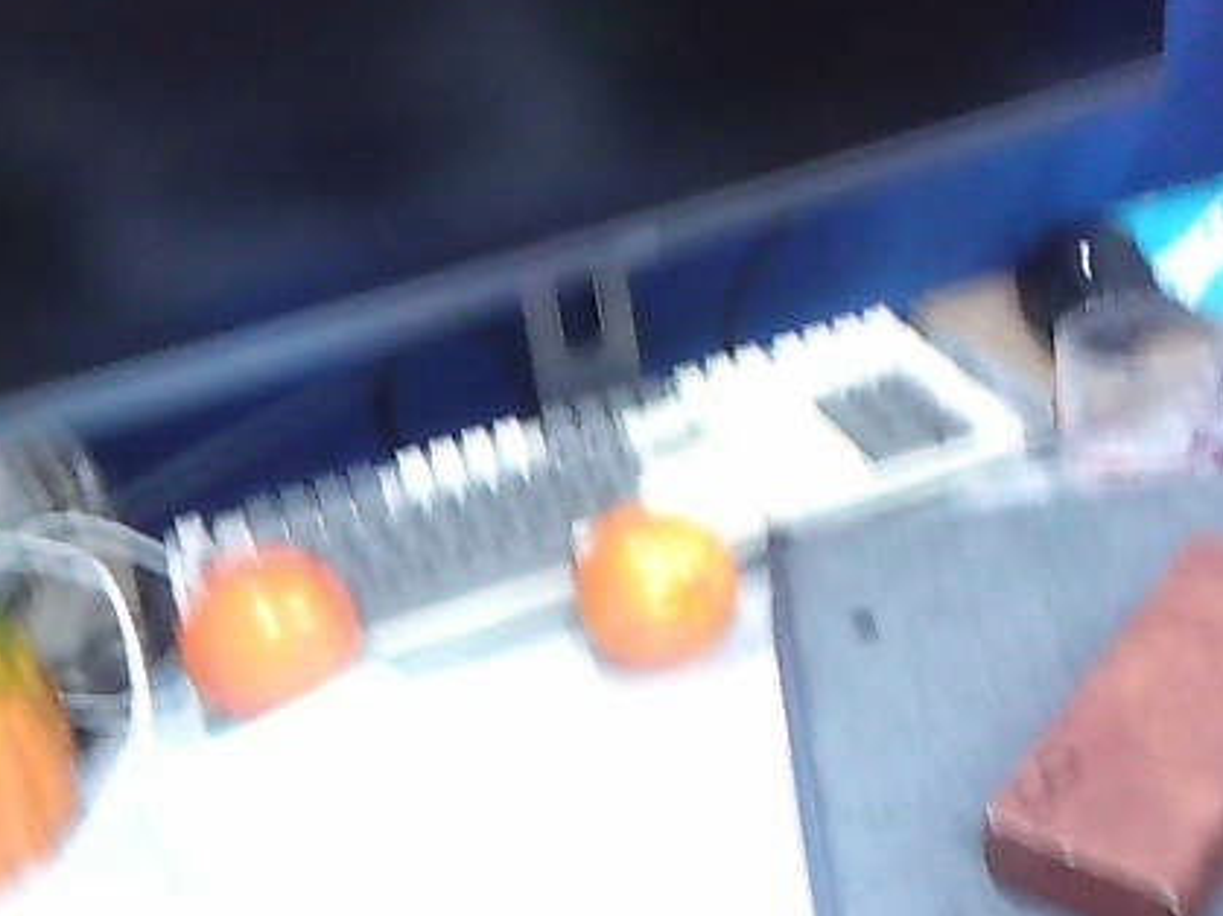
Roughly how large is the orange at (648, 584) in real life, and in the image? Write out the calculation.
Actual size ~ 7.2 cm
Edge pixels: (576, 584), (737, 584)
Apparent size = 737 - 576 = 161 px
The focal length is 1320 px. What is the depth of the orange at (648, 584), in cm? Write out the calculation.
Depth = focal length * actual size / apparent size = 1320 * 7.2 / 161 = 59.0 cm
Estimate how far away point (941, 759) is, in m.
0.49
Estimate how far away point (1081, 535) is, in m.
0.58
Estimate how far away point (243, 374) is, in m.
0.60
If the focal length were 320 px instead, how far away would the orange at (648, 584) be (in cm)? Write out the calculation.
Depth = focal length * actual size / apparent size = 320 * 7.2 / 161 = 14.3 cm
